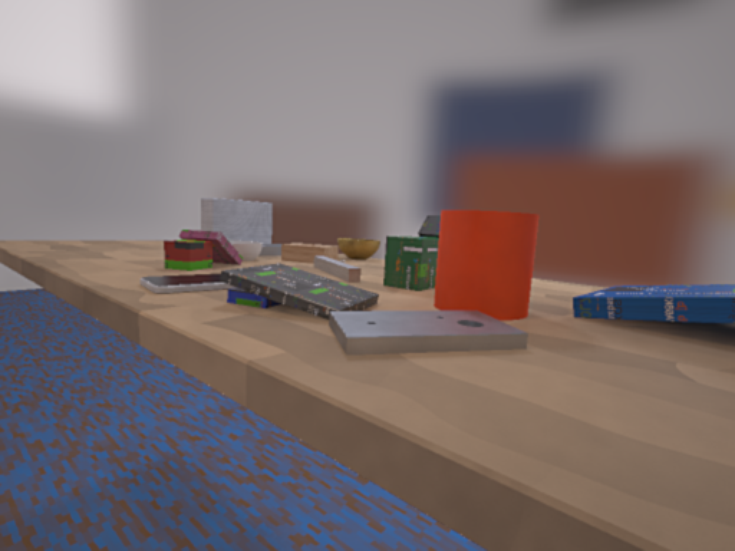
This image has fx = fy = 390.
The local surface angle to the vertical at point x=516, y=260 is 0°.
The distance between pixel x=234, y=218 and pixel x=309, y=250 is 9.8 inches.
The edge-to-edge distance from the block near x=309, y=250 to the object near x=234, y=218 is 6.5 inches.
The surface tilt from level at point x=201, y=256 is 90°.
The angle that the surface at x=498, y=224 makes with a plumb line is 0°.
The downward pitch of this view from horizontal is 8°.
